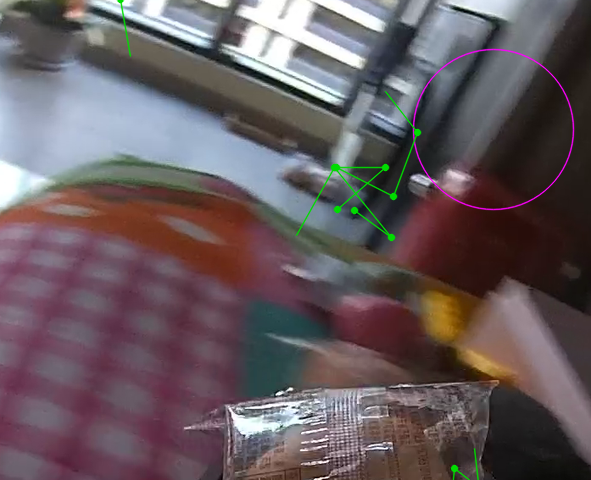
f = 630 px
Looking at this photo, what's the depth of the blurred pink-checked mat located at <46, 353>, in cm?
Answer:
~24.1cm.
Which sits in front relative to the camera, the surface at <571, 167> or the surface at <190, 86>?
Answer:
The surface at <571, 167>.
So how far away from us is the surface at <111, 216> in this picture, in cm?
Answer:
~36.3cm.
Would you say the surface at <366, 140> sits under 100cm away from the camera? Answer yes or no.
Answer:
No.
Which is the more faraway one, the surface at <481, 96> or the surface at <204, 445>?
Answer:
The surface at <481, 96>.
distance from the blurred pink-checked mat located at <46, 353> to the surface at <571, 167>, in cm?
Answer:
~100.7cm.
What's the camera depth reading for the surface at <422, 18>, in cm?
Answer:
~235.5cm.
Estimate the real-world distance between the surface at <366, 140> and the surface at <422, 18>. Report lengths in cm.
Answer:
~56.0cm.
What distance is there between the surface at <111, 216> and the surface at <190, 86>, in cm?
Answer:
~251.0cm.
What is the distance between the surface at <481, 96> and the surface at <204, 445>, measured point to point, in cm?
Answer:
~116.9cm.
